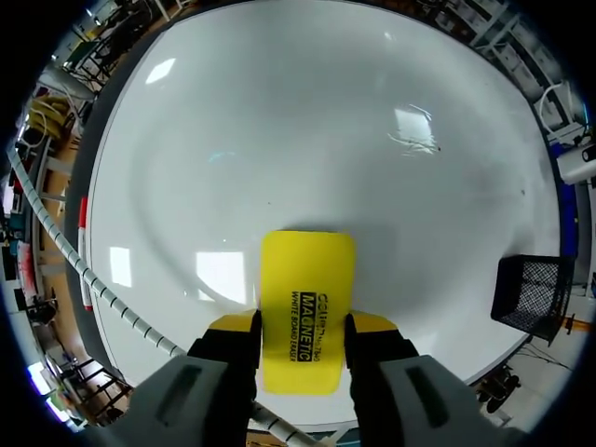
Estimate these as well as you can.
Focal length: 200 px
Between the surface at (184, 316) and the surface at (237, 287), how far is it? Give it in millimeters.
approximately 55 millimeters
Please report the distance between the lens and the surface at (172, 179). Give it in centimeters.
approximately 12.6 centimeters
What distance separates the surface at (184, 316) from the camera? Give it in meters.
approximately 0.121 meters
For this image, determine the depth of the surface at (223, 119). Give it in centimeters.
approximately 13.0 centimeters
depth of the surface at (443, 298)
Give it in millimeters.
approximately 125 millimeters
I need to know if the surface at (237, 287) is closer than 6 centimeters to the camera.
nope
